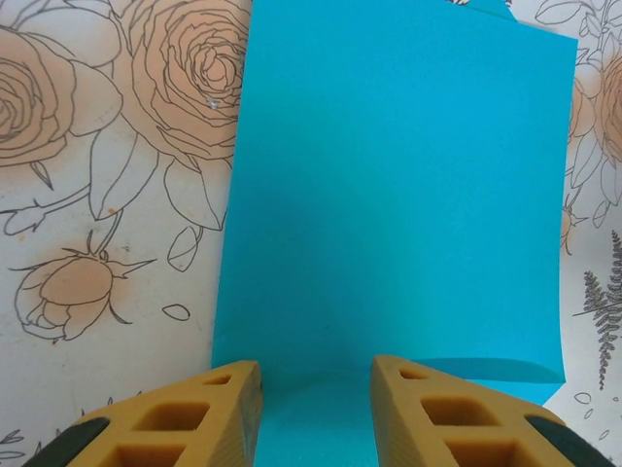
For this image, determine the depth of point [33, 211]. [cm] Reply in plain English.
7.5 cm or so.
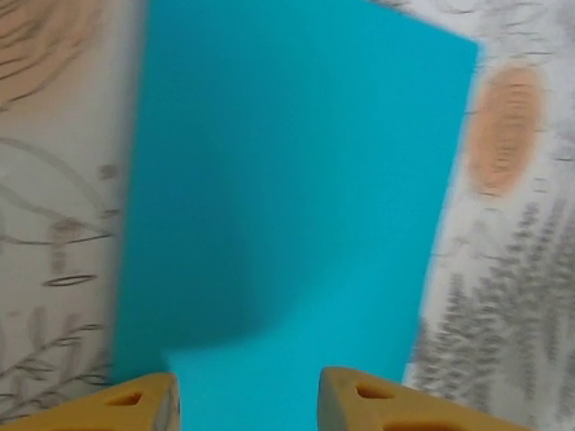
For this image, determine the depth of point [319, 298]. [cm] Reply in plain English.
12.2 cm or so.
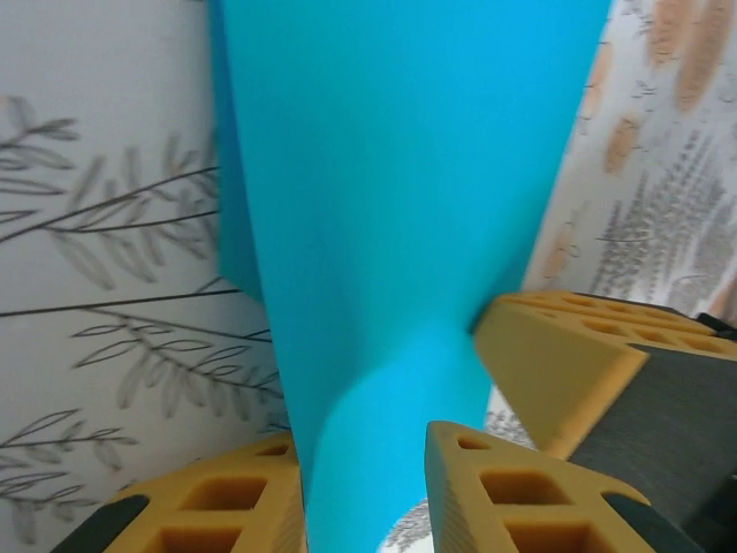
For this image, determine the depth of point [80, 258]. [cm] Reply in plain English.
5.9 cm or so.
